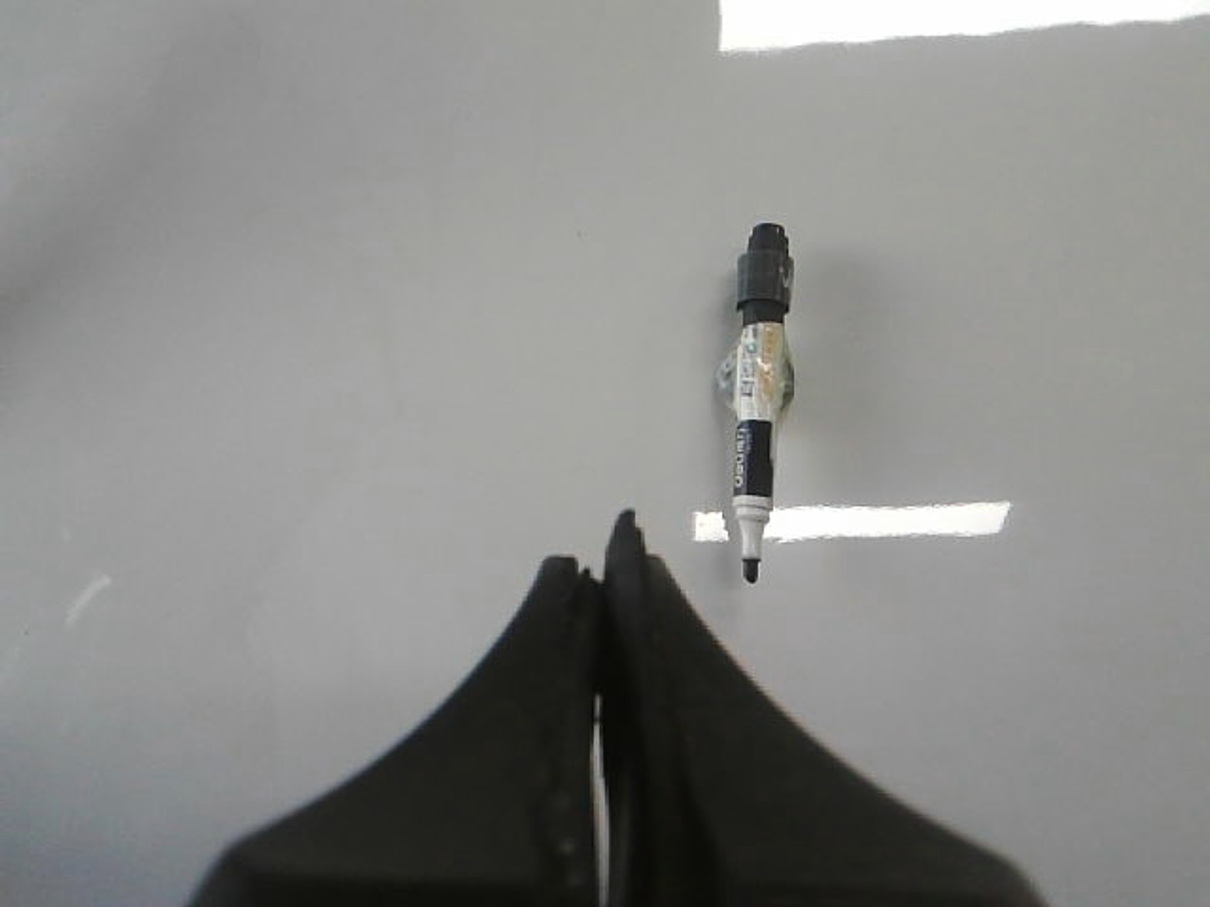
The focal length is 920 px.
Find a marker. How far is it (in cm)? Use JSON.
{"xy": [762, 376], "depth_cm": 34.2}
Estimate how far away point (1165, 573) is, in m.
0.348
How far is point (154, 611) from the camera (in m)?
0.359
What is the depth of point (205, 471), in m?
0.368
